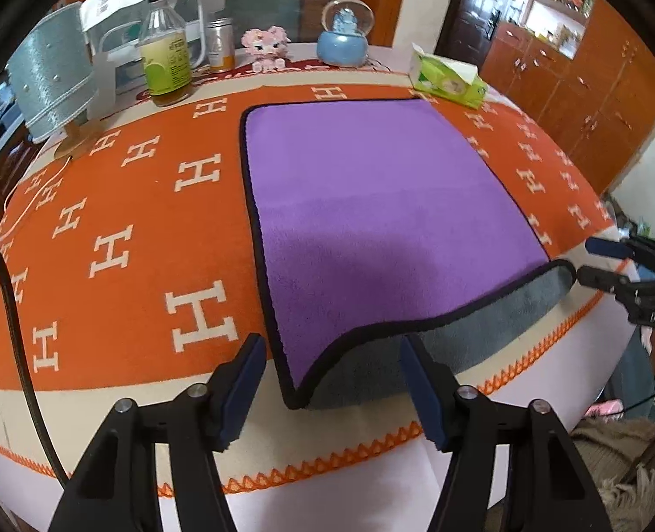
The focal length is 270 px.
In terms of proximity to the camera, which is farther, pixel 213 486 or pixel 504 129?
pixel 504 129

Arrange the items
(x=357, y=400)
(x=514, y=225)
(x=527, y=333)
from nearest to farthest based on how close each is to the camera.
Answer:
(x=357, y=400), (x=527, y=333), (x=514, y=225)

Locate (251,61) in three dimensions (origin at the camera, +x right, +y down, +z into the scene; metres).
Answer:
(-0.156, -0.422, 0.418)

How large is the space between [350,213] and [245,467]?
0.201 m

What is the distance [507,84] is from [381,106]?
6.676 feet

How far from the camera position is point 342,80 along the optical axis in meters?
0.375

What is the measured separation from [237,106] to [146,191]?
0.177 m

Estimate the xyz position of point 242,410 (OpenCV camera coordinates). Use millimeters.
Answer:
(-28, 47, 76)

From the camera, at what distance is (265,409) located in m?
0.142

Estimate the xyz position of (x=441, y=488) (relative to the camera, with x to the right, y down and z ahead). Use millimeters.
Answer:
(76, 148, 121)

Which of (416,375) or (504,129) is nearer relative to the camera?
(416,375)

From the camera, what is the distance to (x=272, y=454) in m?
0.128

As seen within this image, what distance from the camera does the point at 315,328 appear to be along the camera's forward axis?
0.168m

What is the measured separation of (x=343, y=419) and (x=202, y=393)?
104mm

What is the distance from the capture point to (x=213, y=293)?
6.89 inches

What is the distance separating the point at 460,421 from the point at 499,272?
190 mm

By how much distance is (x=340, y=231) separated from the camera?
0.676ft

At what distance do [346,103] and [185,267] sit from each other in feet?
0.949

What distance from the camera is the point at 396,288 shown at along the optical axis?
187 mm

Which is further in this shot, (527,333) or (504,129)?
(504,129)

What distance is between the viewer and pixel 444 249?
210 mm

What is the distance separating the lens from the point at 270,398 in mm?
145

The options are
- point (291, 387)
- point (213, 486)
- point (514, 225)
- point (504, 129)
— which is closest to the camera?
point (213, 486)
